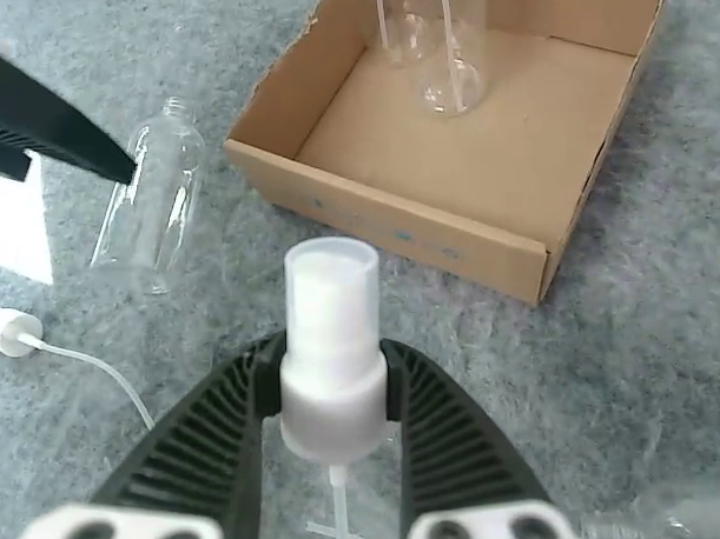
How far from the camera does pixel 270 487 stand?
0.752ft

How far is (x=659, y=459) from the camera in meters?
0.20

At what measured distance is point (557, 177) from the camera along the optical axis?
0.26 metres

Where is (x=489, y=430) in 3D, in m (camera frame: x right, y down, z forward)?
(0.024, 0.029, 0.097)

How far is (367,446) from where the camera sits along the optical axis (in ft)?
0.39

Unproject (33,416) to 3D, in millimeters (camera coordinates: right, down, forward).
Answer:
(-166, 74, 272)

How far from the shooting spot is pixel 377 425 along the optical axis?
0.12 m

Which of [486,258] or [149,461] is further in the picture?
[486,258]

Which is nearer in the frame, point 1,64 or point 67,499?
point 1,64

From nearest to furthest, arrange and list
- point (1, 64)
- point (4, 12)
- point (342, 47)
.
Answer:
point (1, 64)
point (342, 47)
point (4, 12)

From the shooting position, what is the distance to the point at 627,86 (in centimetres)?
23.1

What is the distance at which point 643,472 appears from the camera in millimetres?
202

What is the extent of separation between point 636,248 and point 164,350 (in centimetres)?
23.0

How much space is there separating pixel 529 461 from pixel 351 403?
13.0cm

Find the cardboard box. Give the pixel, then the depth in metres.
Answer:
(390, 223), 0.228 metres

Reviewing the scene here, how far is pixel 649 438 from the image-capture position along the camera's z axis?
20.5cm

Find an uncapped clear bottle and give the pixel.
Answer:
(154, 193)

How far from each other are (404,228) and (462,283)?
42 millimetres
